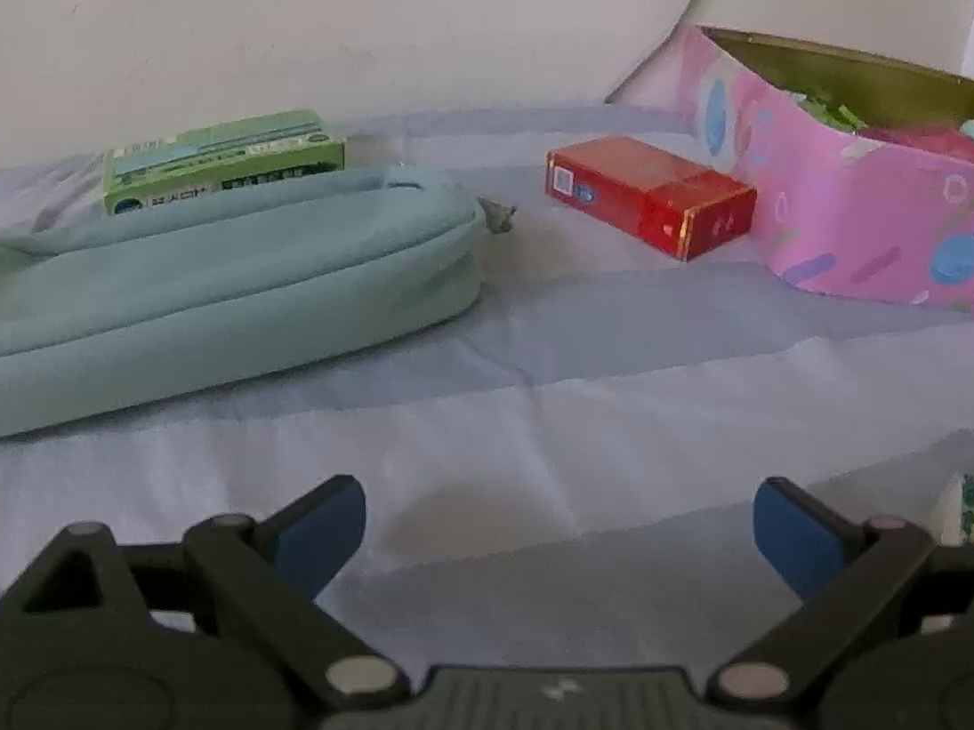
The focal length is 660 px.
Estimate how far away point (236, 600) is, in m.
0.068
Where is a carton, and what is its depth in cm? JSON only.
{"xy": [224, 161], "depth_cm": 27.5}
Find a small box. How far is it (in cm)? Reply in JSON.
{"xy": [649, 196], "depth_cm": 27.6}
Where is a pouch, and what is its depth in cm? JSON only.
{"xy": [191, 297], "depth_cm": 16.9}
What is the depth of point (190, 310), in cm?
16.8
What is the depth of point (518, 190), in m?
0.324
